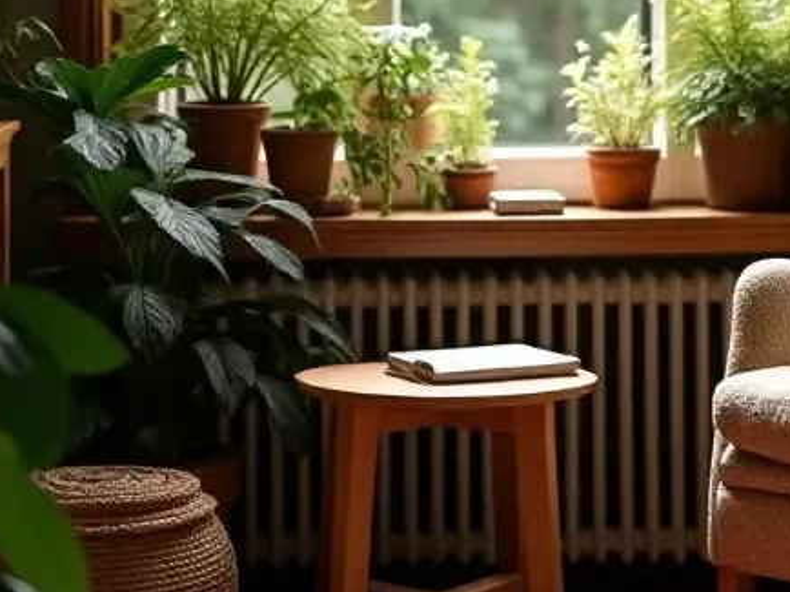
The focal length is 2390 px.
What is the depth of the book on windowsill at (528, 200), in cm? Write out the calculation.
Opposite edges: (489, 203), (566, 202)
True size: about 15.7 cm
Apparent size = sqrt((566 - 489)^2 + (203 - 202)^2) = 77 px
Depth = focal length * true size / apparent size = 2390 * 15.7 / 77 = 487.3 cm
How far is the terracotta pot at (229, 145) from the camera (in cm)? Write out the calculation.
Opposite edges: (178, 113), (269, 113)
True size: about 18.2 cm
Apparent size = 269 - 178 = 91 px
Depth = focal length * true size / apparent size = 2390 * 18.2 / 91 = 478.0 cm
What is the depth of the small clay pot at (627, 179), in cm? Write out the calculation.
Opposite edges: (584, 157), (660, 157)
True size: about 15.8 cm
Apparent size = 660 - 584 = 76 px
Depth = focal length * true size / apparent size = 2390 * 15.8 / 76 = 496.9 cm
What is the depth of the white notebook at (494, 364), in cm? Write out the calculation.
Opposite edges: (385, 369), (578, 359)
True size: about 33.9 cm
Apparent size = sqrt((578 - 385)^2 + (369 - 359)^2) = 193 px
Depth = focal length * true size / apparent size = 2390 * 33.9 / 193 = 419.8 cm
